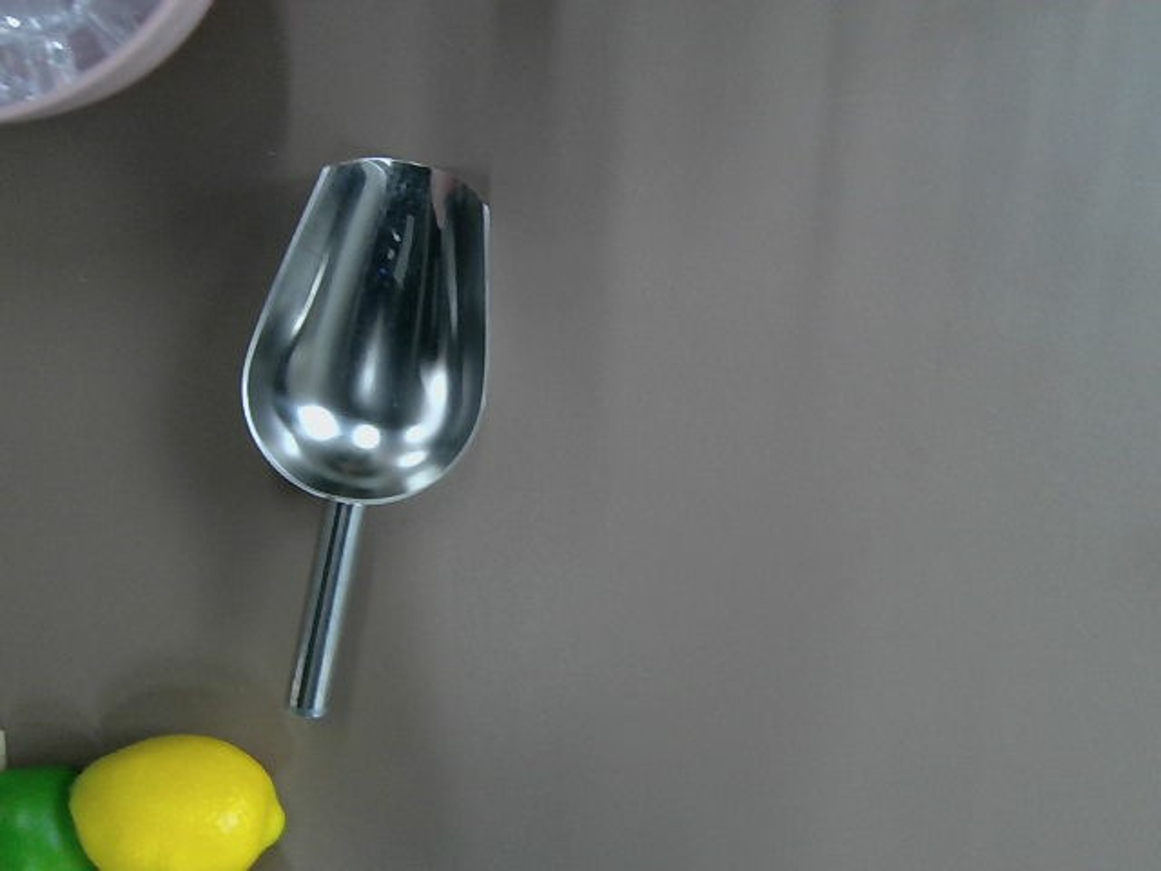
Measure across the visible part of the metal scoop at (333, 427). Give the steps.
Real span: about 8.9 cm
Endpoints: (243, 392), (445, 472)
Apparent span = sqrt((445 - 243)^2 + (472 - 392)^2) = 217 px
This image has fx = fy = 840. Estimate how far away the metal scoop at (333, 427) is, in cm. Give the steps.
Depth = focal length * real span / apparent span = 840 * 8.9 / 217 = 34.5 cm
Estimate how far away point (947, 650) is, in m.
0.445
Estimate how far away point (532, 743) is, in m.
0.429
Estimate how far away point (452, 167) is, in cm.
37.2
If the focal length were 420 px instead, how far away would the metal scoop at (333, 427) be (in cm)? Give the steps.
Depth = focal length * real span / apparent span = 420 * 8.9 / 217 = 17.2 cm
